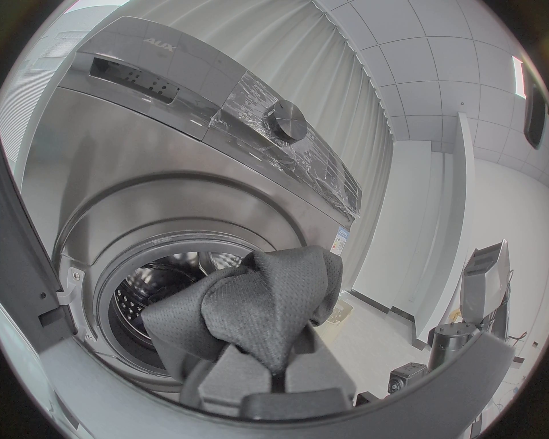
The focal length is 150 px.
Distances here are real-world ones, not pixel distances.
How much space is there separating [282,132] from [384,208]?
8.526ft

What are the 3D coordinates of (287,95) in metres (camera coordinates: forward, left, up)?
(0.724, -0.077, 0.737)

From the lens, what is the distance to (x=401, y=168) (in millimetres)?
1971

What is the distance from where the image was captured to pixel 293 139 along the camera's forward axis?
0.177 m

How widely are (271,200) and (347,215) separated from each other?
218 mm

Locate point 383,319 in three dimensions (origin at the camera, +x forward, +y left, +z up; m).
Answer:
(1.399, -1.396, -1.286)

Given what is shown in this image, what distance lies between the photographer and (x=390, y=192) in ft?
6.707

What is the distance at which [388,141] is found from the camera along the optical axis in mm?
1891

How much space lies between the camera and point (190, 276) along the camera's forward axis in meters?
0.430

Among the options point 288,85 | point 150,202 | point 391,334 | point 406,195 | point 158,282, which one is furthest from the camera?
point 406,195

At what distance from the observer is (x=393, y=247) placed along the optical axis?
72.89 inches

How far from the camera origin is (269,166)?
7.28 inches

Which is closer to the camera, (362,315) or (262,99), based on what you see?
(262,99)

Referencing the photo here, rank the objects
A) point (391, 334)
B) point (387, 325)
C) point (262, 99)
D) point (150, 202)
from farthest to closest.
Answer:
point (387, 325), point (391, 334), point (262, 99), point (150, 202)

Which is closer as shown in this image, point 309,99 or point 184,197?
point 184,197

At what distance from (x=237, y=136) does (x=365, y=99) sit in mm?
2026

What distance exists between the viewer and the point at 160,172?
122 millimetres

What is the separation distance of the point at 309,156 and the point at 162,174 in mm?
197

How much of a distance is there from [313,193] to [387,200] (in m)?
2.547

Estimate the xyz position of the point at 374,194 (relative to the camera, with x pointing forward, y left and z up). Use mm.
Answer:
(1794, -1369, 348)

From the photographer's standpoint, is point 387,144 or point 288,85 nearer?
point 288,85

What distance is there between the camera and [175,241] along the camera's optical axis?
14.6 cm

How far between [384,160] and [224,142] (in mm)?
2534
